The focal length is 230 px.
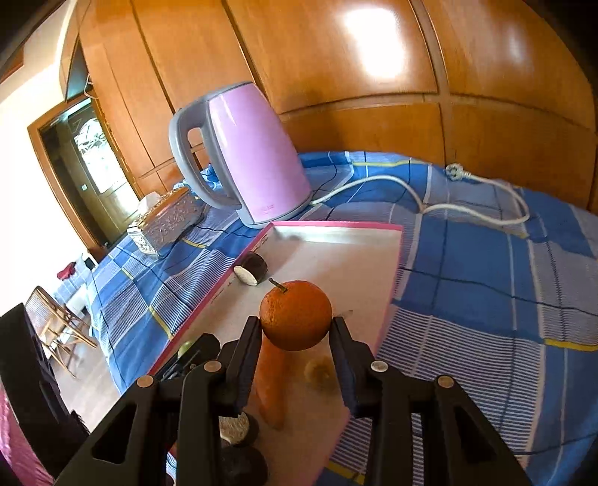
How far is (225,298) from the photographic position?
0.269 m

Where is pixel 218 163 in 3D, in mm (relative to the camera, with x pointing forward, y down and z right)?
(318, -149, -117)

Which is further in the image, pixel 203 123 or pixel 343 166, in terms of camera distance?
pixel 343 166

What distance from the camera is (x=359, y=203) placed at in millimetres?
334

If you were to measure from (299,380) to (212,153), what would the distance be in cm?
32.2

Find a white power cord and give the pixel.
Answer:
[440, 206]

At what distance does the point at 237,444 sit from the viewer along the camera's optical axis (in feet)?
0.403

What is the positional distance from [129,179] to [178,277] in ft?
8.497

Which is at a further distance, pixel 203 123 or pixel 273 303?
pixel 203 123

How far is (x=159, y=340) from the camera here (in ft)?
0.855

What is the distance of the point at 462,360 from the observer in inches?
5.52

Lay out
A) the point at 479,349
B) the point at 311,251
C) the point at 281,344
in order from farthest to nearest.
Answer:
the point at 311,251 > the point at 479,349 > the point at 281,344

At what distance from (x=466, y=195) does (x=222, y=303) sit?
1.299 feet

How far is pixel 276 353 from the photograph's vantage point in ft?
0.576

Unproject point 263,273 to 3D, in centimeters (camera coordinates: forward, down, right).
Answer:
(27.8, 1.6, -3.8)

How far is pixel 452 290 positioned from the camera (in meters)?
0.193

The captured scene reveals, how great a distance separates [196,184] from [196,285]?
14.7 cm

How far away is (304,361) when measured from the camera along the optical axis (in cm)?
18.7
